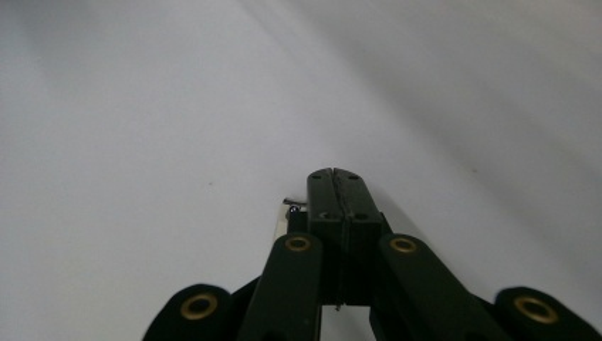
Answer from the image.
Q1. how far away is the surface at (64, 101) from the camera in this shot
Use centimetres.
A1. 15.7 centimetres or so.

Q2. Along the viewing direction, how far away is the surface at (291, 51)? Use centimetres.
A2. About 14.9 centimetres from the camera.

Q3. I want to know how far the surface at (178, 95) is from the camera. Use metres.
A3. 0.149 metres or so.

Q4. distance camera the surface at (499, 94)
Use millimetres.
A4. Around 126 millimetres.

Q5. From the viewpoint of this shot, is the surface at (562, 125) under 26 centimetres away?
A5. yes

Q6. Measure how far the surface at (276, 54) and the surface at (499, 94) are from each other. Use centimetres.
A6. They're about 10.0 centimetres apart.

